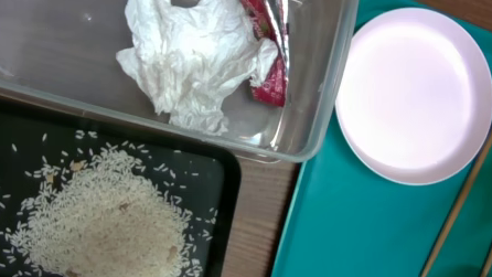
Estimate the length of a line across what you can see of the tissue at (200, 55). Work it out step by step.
True size ~ 12.5 cm
Edges: (132, 39), (267, 72)
Apparent size = sqrt((267 - 132)**2 + (72 - 39)**2) = 139 px
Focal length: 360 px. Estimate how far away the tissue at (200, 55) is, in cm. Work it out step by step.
Distance from the camera = focal length * true size / apparent size = 360 * 12.5 / 139 = 32.4 cm
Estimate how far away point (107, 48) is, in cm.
34.1
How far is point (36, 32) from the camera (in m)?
0.33
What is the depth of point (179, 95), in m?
0.33
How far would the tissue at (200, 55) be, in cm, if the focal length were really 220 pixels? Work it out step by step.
Distance from the camera = focal length * true size / apparent size = 220 * 12.5 / 139 = 19.8 cm
